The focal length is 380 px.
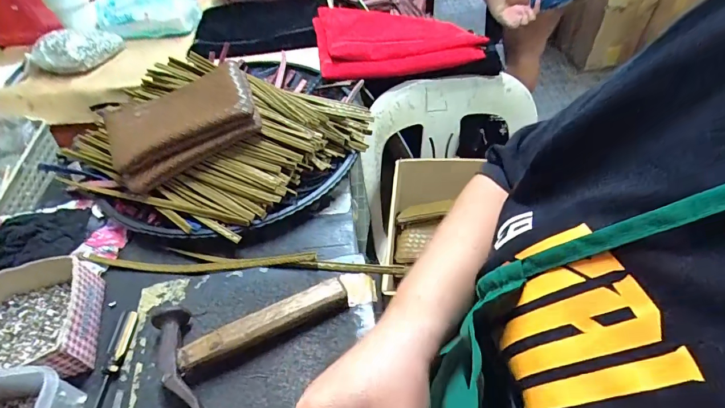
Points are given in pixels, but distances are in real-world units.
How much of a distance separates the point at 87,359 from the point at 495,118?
840 mm

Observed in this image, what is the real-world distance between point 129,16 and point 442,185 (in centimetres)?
83.1

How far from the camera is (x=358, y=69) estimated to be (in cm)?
75.1

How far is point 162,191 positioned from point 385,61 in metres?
0.46

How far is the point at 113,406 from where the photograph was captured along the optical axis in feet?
1.26

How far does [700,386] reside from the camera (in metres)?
0.14

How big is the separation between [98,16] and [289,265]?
33.67 inches

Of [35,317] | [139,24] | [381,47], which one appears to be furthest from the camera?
[139,24]

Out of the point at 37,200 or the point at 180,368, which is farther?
the point at 37,200

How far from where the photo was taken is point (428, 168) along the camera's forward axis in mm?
844

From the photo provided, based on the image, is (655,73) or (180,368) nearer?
(655,73)

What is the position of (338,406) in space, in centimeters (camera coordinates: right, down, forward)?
(-1.2, 9.7, 18.4)

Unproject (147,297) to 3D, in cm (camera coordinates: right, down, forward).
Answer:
(-25.8, 11.3, 46.1)

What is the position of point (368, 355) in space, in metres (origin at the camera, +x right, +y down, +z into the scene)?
(0.003, 0.083, 0.211)

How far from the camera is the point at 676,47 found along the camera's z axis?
18.1cm

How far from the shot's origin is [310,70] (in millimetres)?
755

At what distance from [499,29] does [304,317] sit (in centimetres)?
113.2

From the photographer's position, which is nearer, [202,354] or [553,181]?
[553,181]

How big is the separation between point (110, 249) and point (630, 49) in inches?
92.93

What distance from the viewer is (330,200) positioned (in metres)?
0.57

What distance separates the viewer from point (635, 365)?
16.0cm

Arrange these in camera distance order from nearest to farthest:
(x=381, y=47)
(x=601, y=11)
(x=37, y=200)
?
(x=37, y=200), (x=381, y=47), (x=601, y=11)

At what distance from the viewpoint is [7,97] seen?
745 millimetres
